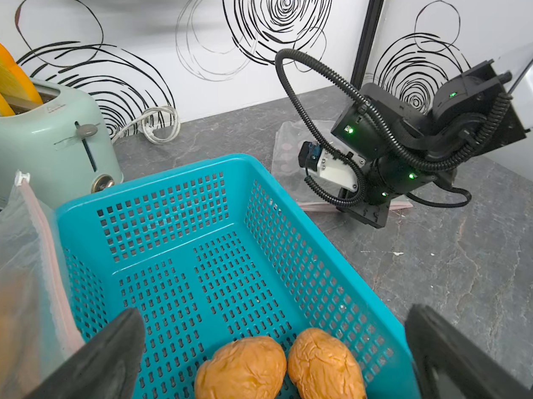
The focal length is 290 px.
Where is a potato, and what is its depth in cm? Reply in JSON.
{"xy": [324, 369], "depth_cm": 25.9}
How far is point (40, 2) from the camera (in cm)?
46.7
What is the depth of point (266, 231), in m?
0.401
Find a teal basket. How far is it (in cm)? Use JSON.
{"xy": [196, 245], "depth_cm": 42.2}
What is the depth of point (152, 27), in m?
0.576
